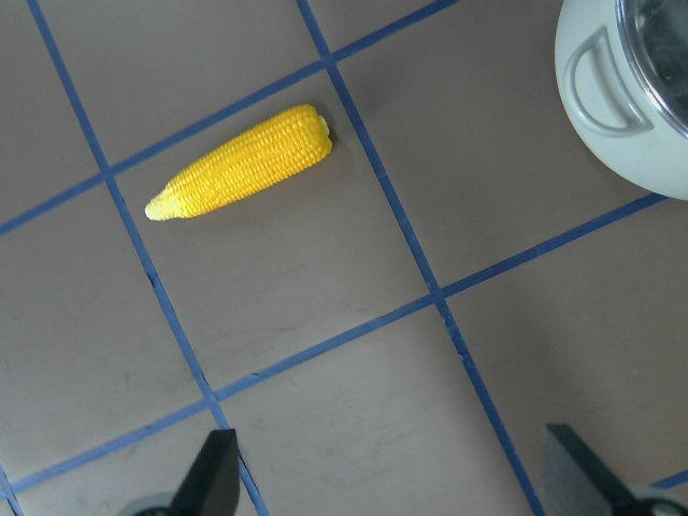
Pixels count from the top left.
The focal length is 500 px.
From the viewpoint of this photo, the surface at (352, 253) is 46.2 cm away.
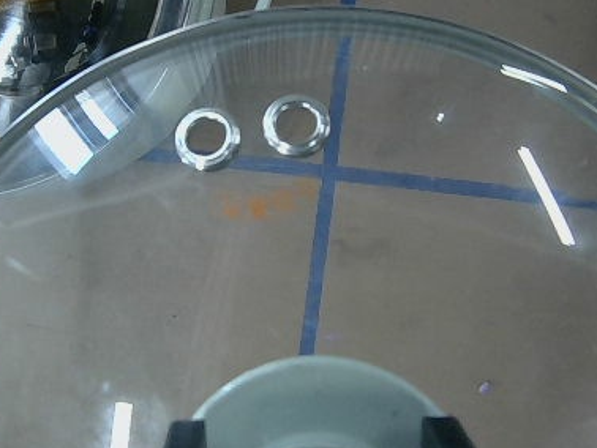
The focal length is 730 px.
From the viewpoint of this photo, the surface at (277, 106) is 23.0 cm away.
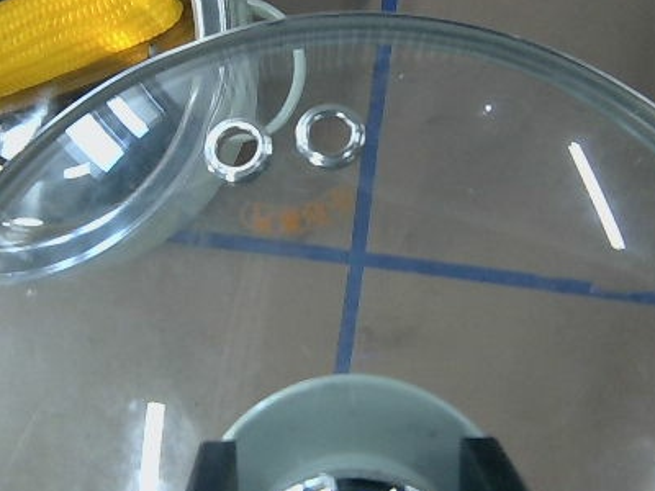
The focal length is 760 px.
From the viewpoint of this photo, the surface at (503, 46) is 20.5 cm away.
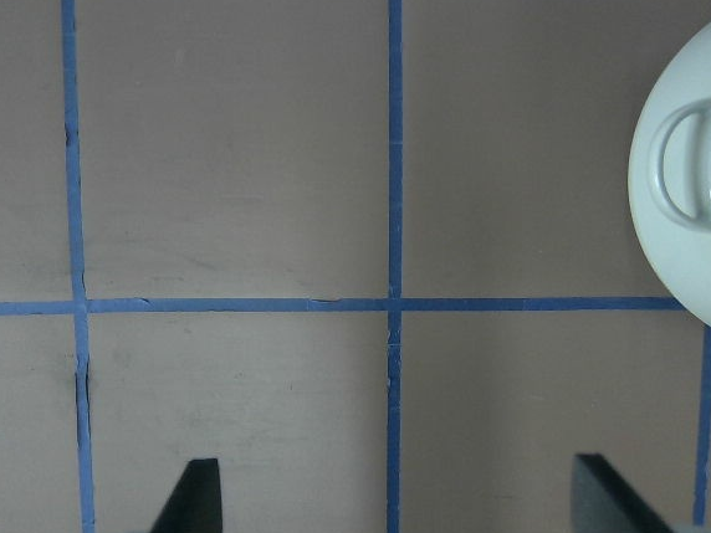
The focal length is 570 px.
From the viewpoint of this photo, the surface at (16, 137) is 42.2 cm away.
